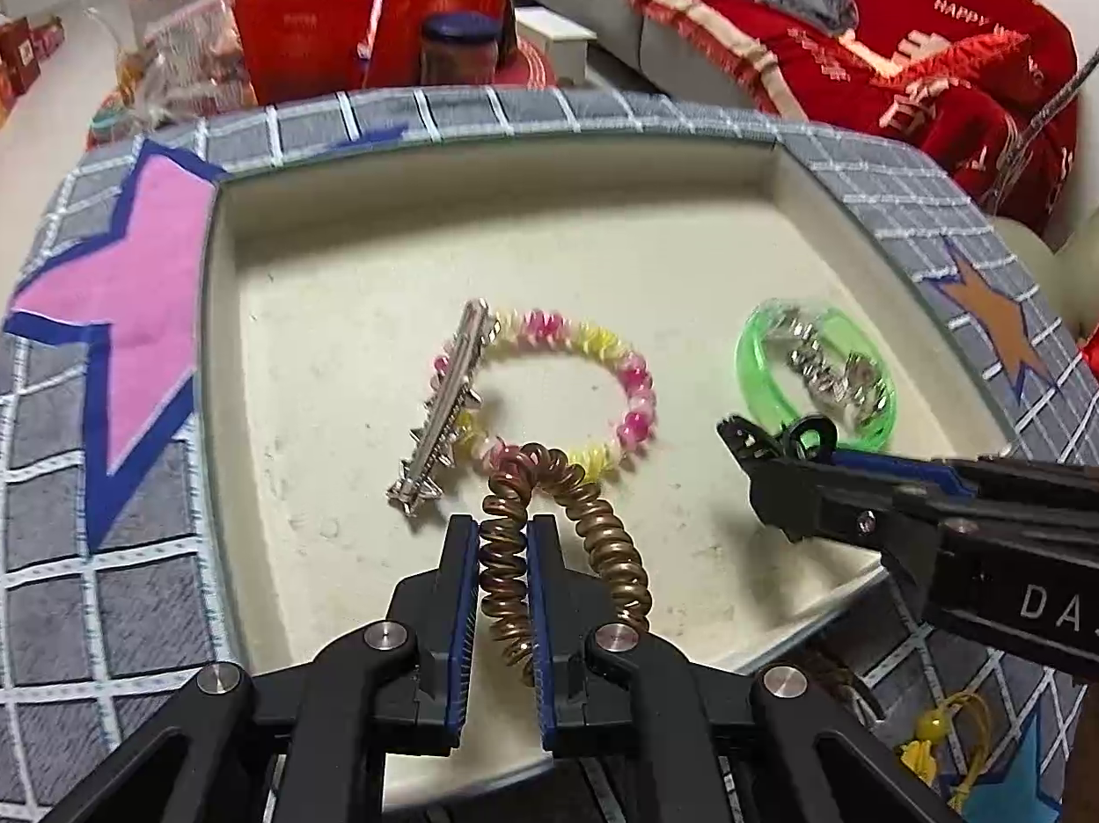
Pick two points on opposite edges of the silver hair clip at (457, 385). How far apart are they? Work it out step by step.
Real span ~ 6.2 cm
Edges: (404, 512), (489, 313)
Span in pixels = sqrt((489 - 404)**2 + (512 - 313)**2) = 216 px
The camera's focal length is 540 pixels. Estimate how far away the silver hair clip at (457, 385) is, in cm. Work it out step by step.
Distance from the camera = focal length * real span / span in pixels = 540 * 6.2 / 216 = 15.5 cm
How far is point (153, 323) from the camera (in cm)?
17.6
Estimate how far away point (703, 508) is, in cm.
16.0
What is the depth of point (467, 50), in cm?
51.7
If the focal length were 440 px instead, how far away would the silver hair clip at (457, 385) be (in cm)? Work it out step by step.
Distance from the camera = focal length * real span / span in pixels = 440 * 6.2 / 216 = 12.6 cm
